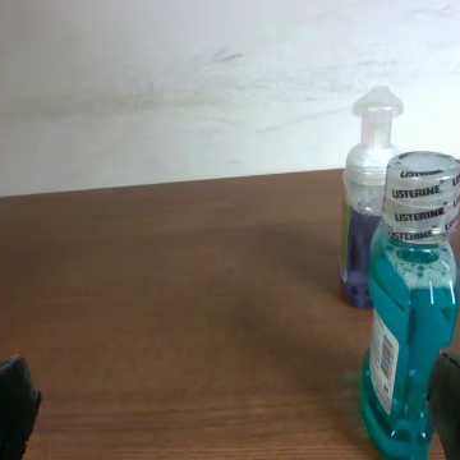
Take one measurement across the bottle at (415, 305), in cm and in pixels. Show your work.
True size ~ 3.8 cm
Edges: (374, 303), (458, 308)
Size in pixels = sqrt((458 - 374)**2 + (308 - 303)**2) = 84 px
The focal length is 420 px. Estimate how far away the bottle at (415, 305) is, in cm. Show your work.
Distance = focal length * true size / size in pixels = 420 * 3.8 / 84 = 19.0 cm
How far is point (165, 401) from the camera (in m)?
0.293
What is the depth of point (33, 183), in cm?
65.6
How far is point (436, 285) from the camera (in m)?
0.179
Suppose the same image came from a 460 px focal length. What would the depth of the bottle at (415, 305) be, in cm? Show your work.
Distance = focal length * true size / size in pixels = 460 * 3.8 / 84 = 20.8 cm
